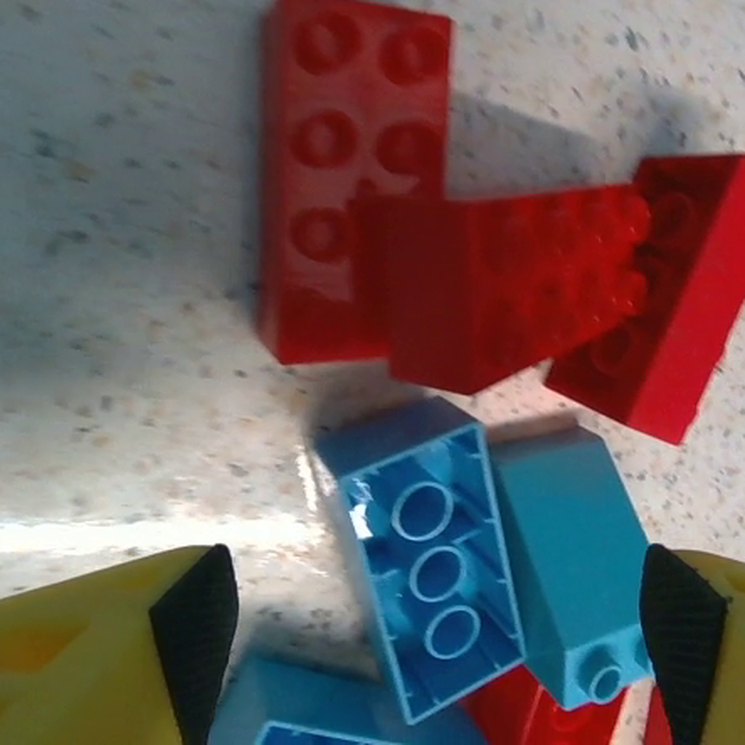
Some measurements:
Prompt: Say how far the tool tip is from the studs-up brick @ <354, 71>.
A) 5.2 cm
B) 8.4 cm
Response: B) 8.4 cm

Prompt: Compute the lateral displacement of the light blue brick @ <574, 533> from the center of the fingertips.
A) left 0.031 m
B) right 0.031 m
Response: B) right 0.031 m

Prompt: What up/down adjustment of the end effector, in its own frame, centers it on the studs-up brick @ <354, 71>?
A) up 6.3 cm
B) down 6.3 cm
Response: A) up 6.3 cm

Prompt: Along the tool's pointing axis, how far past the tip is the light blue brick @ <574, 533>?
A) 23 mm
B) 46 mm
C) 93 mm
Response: B) 46 mm

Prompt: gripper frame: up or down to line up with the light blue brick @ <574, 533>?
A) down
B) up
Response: A) down

